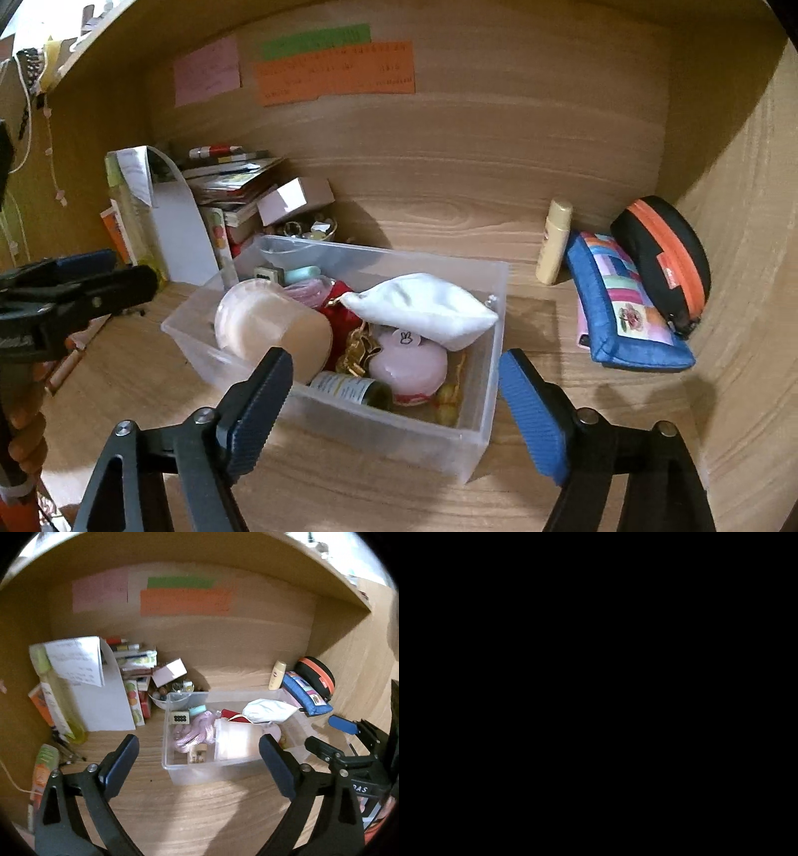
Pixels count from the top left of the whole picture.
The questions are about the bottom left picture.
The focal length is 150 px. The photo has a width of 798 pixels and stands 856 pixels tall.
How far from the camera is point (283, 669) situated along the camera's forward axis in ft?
1.289

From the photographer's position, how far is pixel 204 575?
26.8 centimetres

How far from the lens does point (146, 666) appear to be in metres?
0.254

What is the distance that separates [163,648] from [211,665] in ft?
0.437

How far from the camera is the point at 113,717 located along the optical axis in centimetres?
27.6

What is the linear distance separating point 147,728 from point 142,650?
163 millimetres

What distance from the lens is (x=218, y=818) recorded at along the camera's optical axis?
0.551 feet

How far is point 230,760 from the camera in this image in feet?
0.588

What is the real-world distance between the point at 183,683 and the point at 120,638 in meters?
0.185

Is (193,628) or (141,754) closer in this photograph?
(141,754)

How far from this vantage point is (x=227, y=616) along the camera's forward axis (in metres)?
0.336

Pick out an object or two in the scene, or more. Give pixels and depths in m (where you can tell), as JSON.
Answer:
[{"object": "pink rope", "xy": [197, 731]}, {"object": "clear plastic bin", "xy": [174, 771]}, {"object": "yellow bottle", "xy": [278, 675], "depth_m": 0.410}, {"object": "blue patchwork pouch", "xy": [306, 691], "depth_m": 0.345}, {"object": "white pouch", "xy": [266, 710], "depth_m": 0.255}, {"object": "white file holder", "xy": [107, 696], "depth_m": 0.248}]

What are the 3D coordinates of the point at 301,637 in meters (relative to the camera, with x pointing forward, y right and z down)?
(0.400, 0.336, -0.183)

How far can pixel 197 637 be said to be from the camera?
35.2cm

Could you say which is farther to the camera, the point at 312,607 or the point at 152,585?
the point at 312,607

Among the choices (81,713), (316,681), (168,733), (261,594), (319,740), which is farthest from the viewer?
(316,681)

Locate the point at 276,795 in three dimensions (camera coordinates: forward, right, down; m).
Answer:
(0.193, 0.131, 0.172)

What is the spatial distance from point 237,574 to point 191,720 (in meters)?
0.347
